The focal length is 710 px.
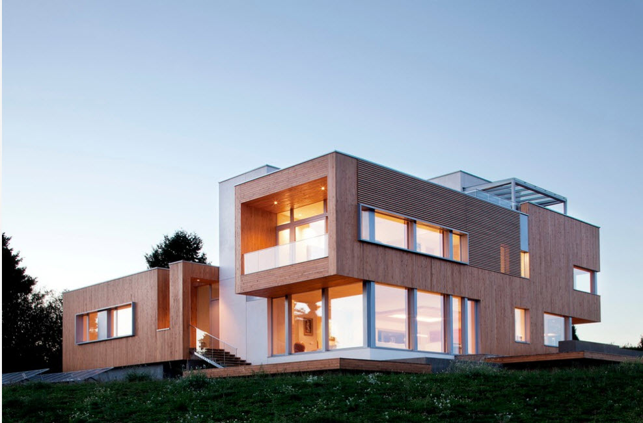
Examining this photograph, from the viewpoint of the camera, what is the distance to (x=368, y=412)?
36.7 ft

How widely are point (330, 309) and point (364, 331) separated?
1559 mm

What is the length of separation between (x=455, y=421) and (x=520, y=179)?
21.5 m

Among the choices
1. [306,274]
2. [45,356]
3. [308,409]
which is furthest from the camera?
[45,356]

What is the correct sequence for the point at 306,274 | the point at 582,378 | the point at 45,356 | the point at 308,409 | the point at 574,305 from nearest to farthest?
the point at 308,409 < the point at 582,378 < the point at 306,274 < the point at 574,305 < the point at 45,356

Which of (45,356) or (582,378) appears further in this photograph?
(45,356)

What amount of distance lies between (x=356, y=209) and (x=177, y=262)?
29.9 feet

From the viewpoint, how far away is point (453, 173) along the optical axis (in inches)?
1183

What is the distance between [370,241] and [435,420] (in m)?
11.7

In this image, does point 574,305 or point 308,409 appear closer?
point 308,409

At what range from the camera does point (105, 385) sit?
55.5 ft

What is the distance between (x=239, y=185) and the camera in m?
25.2

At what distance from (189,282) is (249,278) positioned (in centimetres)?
426

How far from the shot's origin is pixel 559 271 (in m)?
30.8

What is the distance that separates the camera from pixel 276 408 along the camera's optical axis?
11.8 metres

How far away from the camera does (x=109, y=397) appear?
46.4 feet

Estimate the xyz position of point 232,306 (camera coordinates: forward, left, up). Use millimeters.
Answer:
(27500, 3471, -3686)

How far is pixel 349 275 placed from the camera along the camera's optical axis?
21266mm

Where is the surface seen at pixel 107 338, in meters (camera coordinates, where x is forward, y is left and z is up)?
(30.31, 9.17, -5.43)

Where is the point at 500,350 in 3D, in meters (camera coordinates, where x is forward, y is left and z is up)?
(26.72, -6.76, -5.25)

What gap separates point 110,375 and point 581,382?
21.4 metres

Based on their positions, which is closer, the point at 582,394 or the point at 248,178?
the point at 582,394

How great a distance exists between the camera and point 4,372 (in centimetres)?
3578
